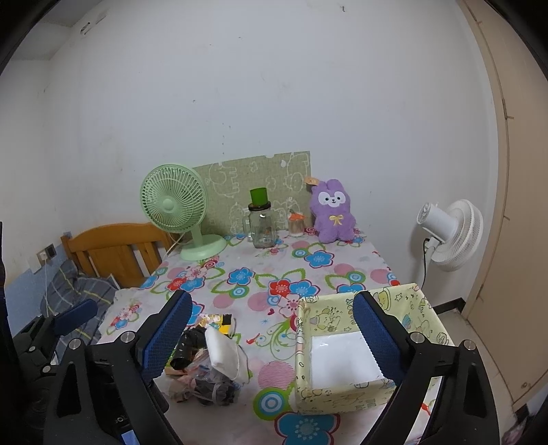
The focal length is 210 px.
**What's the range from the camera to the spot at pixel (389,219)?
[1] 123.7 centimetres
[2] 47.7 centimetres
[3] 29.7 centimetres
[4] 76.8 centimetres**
[4] 76.8 centimetres

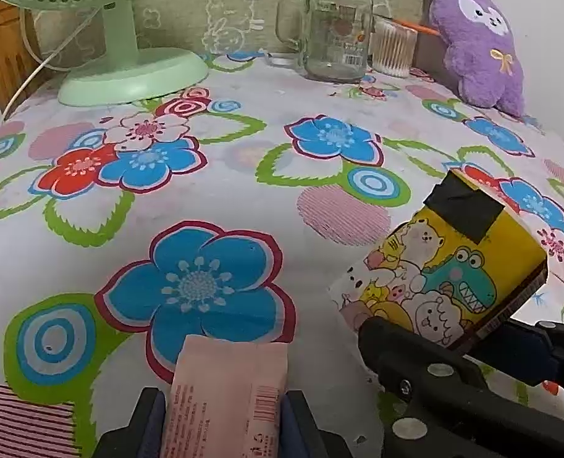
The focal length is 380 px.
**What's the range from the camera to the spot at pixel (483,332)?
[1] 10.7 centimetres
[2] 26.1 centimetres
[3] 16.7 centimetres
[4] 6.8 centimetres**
[1] 10.7 centimetres

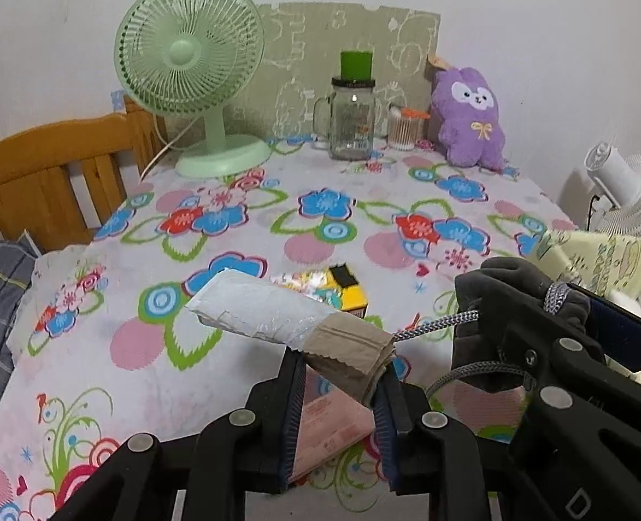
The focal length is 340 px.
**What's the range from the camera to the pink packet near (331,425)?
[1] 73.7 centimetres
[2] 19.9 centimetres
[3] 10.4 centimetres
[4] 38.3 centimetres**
[2] 19.9 centimetres

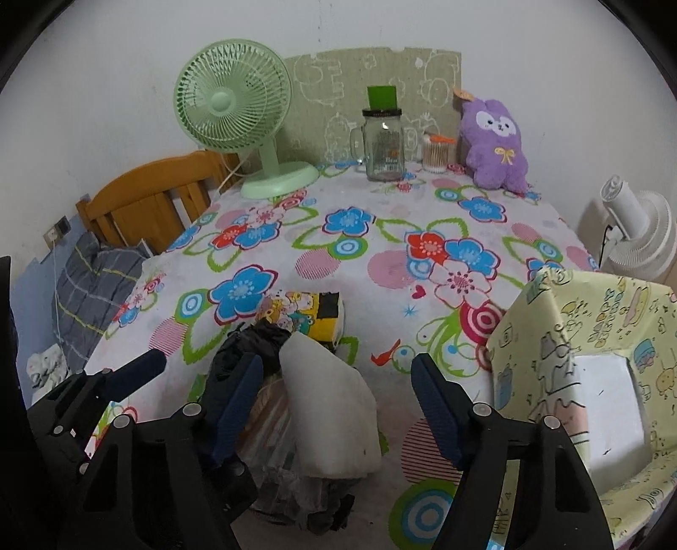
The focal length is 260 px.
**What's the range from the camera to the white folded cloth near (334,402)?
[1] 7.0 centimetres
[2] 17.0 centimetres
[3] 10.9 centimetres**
[3] 10.9 centimetres

